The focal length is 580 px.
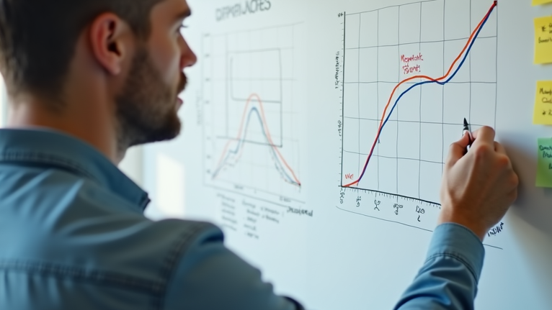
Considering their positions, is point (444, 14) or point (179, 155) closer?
point (444, 14)

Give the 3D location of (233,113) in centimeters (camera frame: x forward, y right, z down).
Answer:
(170, -12, -12)

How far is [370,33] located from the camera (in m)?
1.20

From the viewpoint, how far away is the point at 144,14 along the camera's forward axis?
0.83 meters

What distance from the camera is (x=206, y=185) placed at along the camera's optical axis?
1865 millimetres

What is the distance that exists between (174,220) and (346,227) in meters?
0.69

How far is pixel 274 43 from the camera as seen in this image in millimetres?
1515

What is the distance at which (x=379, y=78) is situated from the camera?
1.18 meters

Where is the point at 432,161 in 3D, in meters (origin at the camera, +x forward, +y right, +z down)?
(1.08, 0.29, 0.01)

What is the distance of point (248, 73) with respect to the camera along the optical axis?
5.32ft

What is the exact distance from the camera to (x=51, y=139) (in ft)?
2.46

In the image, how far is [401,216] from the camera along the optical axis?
3.82 ft

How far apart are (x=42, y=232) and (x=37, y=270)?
41mm

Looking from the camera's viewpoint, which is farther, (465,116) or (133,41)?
(465,116)

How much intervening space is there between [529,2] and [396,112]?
12.7 inches

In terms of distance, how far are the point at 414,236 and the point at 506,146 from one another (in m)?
0.27

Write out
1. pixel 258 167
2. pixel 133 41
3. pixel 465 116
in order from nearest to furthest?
pixel 133 41 < pixel 465 116 < pixel 258 167

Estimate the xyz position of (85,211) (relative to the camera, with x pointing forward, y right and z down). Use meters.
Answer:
(0.67, -0.22, 0.06)

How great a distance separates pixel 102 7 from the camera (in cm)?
79

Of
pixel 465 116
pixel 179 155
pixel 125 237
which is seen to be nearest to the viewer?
pixel 125 237

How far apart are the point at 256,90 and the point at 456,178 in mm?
766

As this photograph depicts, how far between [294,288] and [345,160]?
419mm

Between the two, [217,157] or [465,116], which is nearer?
[465,116]
